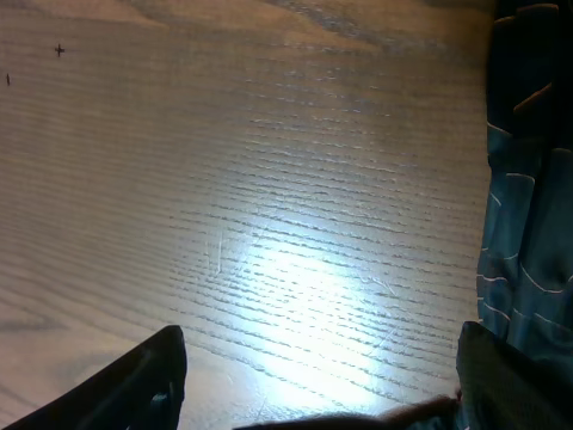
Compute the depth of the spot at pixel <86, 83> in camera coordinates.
Its depth is about 205 millimetres.

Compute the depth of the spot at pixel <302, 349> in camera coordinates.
Its depth is about 204 millimetres.

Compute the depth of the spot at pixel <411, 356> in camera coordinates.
Its depth is about 186 millimetres.

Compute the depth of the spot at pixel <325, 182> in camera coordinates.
Its depth is about 179 millimetres.

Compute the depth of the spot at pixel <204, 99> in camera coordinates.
Its depth is about 187 millimetres.

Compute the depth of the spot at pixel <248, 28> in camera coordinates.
Its depth is about 172 millimetres.

